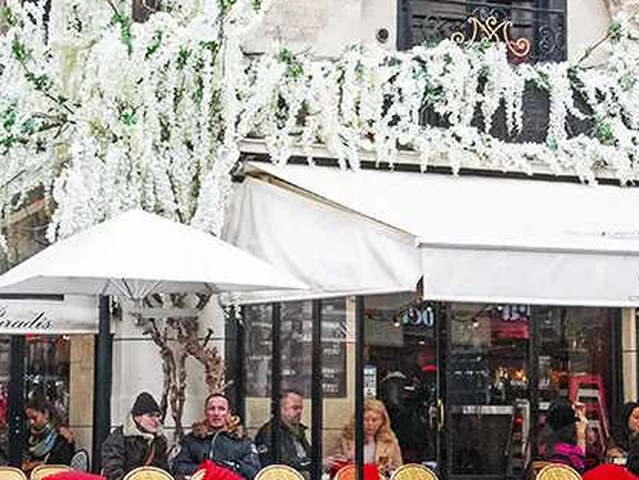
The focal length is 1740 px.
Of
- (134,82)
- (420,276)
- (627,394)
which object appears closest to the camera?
(420,276)

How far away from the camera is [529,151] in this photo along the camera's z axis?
1441 centimetres

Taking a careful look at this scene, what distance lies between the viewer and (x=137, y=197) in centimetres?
1340

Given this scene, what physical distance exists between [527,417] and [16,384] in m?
4.67

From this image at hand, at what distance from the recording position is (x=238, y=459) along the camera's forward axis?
481 inches

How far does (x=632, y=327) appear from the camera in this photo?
52.7 feet

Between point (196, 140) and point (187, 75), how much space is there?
0.50 metres

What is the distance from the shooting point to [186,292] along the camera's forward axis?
42.9 feet

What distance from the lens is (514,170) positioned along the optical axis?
1444 cm

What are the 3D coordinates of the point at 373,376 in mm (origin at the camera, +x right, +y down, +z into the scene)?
(476, 1210, 15472)

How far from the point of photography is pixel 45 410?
14.6 m

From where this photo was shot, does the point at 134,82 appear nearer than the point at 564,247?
No

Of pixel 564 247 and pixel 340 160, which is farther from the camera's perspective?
pixel 340 160

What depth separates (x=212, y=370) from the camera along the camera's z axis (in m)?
13.9

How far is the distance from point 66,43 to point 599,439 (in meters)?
6.02

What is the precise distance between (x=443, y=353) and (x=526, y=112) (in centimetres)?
237

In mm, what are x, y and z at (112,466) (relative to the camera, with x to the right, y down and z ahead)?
(-1444, 1584, 12116)

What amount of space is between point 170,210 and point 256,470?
2.37 metres

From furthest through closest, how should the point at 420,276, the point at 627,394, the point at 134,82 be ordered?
1. the point at 627,394
2. the point at 134,82
3. the point at 420,276

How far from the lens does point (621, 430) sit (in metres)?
15.8

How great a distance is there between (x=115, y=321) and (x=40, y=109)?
1970 mm

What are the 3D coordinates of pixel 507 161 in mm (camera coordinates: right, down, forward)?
(1541, -639, 14332)

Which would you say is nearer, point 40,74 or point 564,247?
point 564,247
